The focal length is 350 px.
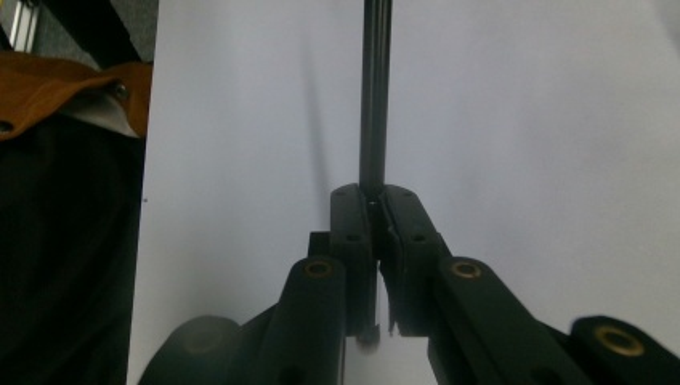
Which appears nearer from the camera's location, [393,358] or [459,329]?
[459,329]

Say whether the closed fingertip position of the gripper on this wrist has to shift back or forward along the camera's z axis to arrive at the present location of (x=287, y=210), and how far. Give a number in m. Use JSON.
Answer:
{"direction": "forward", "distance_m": 0.074}

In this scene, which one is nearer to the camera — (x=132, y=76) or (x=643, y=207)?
(x=643, y=207)

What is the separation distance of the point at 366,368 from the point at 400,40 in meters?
0.184

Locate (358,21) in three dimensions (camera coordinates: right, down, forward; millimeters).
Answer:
(12, -108, 220)

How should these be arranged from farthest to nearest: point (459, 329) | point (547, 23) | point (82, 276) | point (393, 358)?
point (82, 276), point (547, 23), point (393, 358), point (459, 329)

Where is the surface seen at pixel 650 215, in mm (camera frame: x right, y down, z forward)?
(154, 12, 172)

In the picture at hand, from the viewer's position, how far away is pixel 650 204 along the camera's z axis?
0.569ft

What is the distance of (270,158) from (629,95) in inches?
7.98

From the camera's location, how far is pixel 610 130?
186mm

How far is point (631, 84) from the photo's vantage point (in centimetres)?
19.3

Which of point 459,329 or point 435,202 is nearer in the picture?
point 459,329

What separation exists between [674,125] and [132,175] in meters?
0.352

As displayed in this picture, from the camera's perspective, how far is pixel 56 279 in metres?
0.224

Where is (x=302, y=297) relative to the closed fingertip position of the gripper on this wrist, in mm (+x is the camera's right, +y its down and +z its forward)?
(-15, 12, -51)

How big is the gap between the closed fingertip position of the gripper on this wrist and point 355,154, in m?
0.085

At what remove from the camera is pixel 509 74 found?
0.660 ft

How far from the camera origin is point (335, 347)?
0.051 m

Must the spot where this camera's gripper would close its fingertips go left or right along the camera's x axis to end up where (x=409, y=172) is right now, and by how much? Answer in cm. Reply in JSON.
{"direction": "right", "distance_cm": 2.9}

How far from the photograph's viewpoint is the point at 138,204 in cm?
26.6

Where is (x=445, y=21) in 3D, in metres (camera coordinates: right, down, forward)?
(0.066, -0.106, 0.216)

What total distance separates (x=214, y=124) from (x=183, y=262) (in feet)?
0.265

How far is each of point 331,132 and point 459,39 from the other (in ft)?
0.323

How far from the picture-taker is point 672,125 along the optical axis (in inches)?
7.27

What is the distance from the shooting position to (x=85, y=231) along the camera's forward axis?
0.792 ft

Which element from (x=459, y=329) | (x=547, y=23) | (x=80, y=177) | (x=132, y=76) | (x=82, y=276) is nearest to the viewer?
(x=459, y=329)

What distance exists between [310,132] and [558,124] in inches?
5.40
